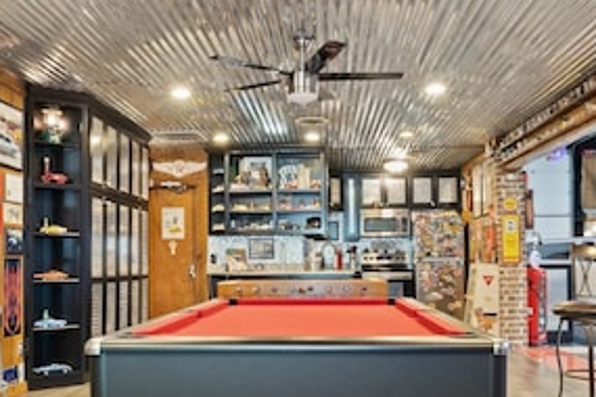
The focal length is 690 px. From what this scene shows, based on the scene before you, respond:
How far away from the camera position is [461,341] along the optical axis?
2010mm

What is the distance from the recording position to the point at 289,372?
2.03m

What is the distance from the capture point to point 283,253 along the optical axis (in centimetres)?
1053

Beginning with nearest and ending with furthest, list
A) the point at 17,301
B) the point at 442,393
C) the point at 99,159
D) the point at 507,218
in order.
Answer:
the point at 442,393 → the point at 17,301 → the point at 99,159 → the point at 507,218

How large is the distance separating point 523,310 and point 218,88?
17.1ft

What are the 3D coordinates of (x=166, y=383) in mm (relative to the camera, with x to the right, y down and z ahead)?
(-401, 565, 2049)

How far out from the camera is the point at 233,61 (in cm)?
518

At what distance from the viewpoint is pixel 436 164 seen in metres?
11.8

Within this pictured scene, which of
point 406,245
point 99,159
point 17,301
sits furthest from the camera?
point 406,245

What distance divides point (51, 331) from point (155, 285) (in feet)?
11.2

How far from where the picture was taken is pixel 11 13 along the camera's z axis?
16.1 ft

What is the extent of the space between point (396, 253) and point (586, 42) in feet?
22.7

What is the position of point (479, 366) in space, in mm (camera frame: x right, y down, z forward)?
(537, 499, 1989)

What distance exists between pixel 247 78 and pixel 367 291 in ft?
8.29

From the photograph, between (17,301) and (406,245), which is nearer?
(17,301)

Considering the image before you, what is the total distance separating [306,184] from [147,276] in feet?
8.97

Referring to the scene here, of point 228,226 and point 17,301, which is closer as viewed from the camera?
point 17,301

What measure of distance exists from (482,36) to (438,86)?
1493 millimetres

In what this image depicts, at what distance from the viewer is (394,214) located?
12316 millimetres

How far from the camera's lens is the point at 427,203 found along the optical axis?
487 inches

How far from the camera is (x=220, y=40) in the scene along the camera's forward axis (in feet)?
18.4

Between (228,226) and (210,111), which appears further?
(228,226)

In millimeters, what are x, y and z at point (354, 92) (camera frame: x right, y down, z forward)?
(579, -1049, 7247)
